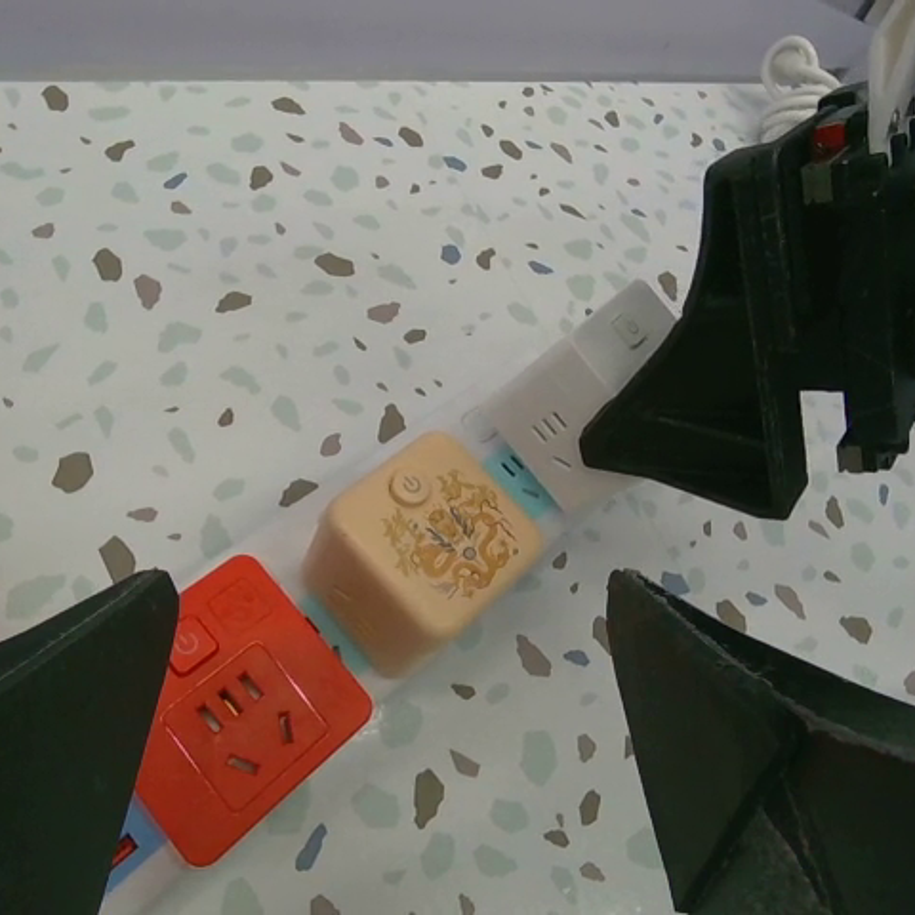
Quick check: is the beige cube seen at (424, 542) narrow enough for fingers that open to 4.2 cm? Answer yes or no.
no
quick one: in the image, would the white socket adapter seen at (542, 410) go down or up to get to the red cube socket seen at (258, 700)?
down
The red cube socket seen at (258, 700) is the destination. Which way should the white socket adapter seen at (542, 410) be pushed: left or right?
left
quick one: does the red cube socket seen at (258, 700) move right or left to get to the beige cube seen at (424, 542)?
right
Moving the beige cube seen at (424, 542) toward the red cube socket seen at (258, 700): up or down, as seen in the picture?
down
